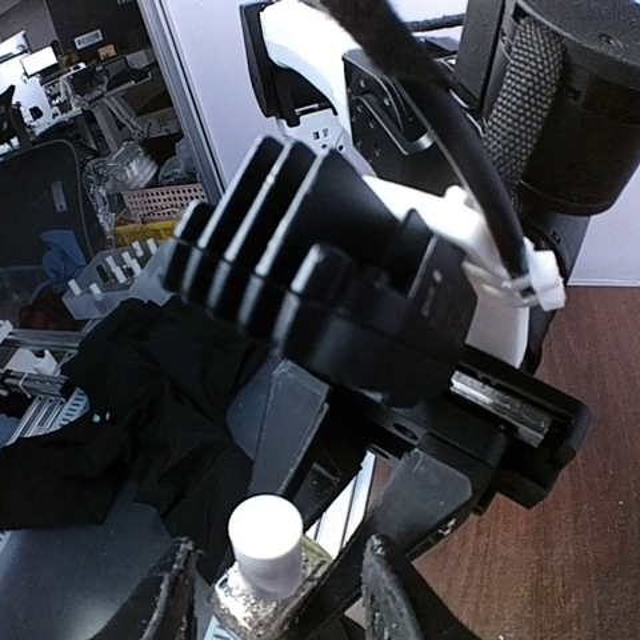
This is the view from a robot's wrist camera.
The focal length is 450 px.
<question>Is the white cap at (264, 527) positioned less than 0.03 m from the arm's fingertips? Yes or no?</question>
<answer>yes</answer>
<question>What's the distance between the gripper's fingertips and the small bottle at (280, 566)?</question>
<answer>0.006 m</answer>
